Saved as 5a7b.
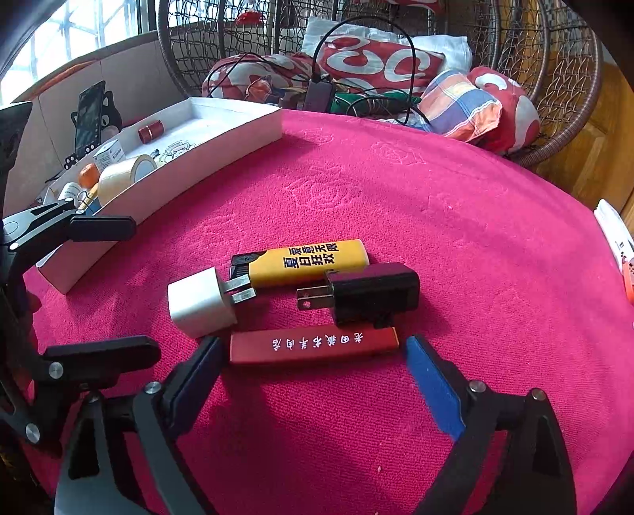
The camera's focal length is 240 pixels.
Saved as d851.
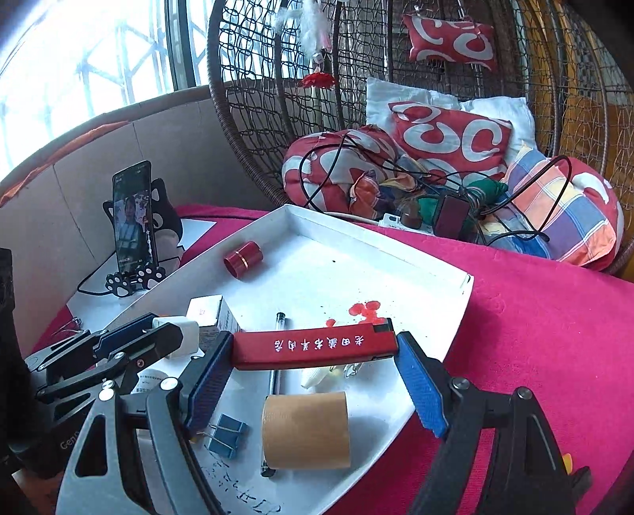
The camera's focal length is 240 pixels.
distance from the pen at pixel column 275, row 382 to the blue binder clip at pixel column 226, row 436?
0.06 m
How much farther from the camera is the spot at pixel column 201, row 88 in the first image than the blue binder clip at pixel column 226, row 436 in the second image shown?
0.27 m
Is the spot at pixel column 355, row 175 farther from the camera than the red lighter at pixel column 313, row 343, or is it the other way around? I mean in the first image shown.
the spot at pixel column 355, row 175
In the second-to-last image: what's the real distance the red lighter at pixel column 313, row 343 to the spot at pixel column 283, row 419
0.04 m
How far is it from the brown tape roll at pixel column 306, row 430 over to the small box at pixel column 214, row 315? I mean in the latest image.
0.11 m
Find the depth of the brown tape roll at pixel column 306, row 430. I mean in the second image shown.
0.11 m
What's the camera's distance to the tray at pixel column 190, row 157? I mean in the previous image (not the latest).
0.18 m
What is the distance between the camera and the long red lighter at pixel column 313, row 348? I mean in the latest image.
0.11 m
